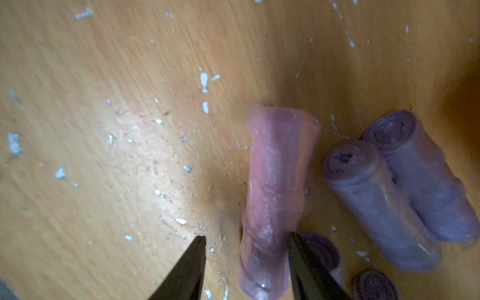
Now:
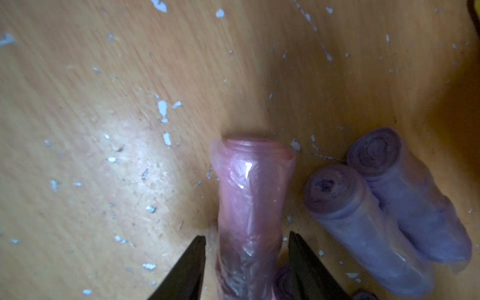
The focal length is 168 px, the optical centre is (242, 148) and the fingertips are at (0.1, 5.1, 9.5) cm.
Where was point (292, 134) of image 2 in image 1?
[314, 112]
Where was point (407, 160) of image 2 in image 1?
[420, 137]
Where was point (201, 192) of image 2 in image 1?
[231, 158]
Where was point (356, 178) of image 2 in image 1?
[373, 151]
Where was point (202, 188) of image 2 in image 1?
[232, 155]
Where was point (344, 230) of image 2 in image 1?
[360, 196]
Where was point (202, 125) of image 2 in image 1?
[236, 98]
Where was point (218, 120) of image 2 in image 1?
[250, 94]
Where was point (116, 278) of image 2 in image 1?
[153, 229]
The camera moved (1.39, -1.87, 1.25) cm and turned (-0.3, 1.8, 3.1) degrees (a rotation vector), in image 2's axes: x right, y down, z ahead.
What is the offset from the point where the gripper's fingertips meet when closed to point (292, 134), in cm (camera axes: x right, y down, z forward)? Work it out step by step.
Same point in image 1: (314, 112)
Lens distortion: small
Corrected for the turn = (314, 112) rotated by (0.3, -1.8, -3.1) degrees = (306, 108)
Parallax in y = 108 - 134 = -26 px
Pixels from centre = 108 - 148 = -40 px
Depth = (focal length · move down - pixels from centre · move ahead) / parallax = (168 · (-1.87) - (-40) · 1.25) / (-26) = (-314.16 - (-50)) / (-26) = -264.16 / (-26) = 10.2 cm
Right of the camera = (x - centre x) · depth / focal length = (292 - 242) · 10.2 / 168 = 3.0 cm
Down from the camera = (y - centre y) · depth / focal length = (134 - 148) · 10.2 / 168 = -0.8 cm
From the fingertips = (right, down, depth) - fingertips = (3.0, -0.8, 10.2) - (0.1, 5.1, 9.5) = (2.9, -5.9, 0.7) cm
Between the fingers? no
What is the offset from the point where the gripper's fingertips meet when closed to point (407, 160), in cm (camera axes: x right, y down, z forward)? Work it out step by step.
Same point in image 1: (420, 137)
Lens distortion: small
Corrected for the turn = (420, 137) rotated by (0.3, -1.8, -3.1) degrees = (408, 127)
Parallax in y = 127 - 160 = -33 px
Pixels from centre = 127 - 148 = -21 px
Depth = (focal length · move down - pixels from centre · move ahead) / parallax = (168 · (-1.87) - (-21) · 1.25) / (-33) = (-314.16 - (-26.25)) / (-33) = -287.91 / (-33) = 8.7 cm
Right of the camera = (x - centre x) · depth / focal length = (407 - 242) · 8.7 / 168 = 8.5 cm
Down from the camera = (y - centre y) · depth / focal length = (160 - 148) · 8.7 / 168 = 0.6 cm
From the fingertips = (right, down, depth) - fingertips = (8.5, 0.6, 8.7) - (0.1, 5.1, 9.5) = (8.4, -4.5, -0.8) cm
Between the fingers? no
